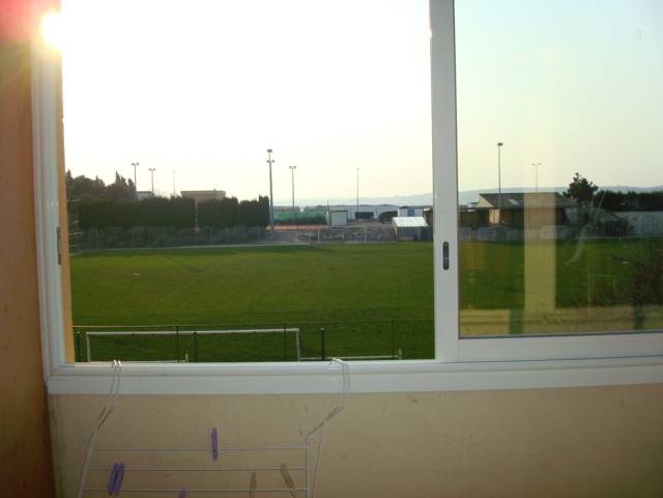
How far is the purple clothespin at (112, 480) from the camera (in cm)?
148.2
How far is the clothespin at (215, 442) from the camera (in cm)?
157.1
